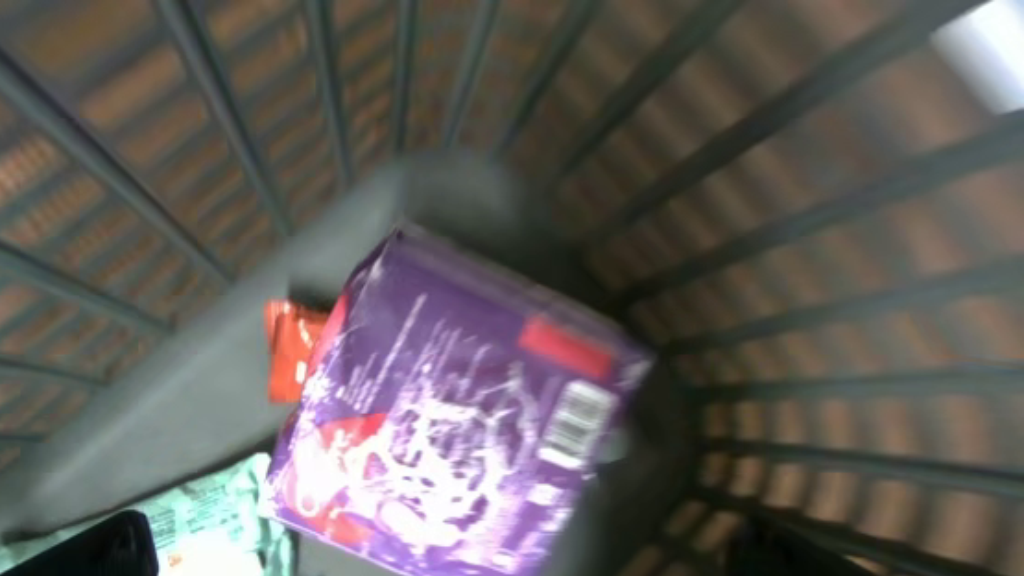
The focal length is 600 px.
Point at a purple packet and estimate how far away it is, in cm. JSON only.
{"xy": [476, 379], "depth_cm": 22.7}
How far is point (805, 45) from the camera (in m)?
0.156
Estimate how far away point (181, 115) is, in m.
0.154
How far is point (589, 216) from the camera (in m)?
0.283
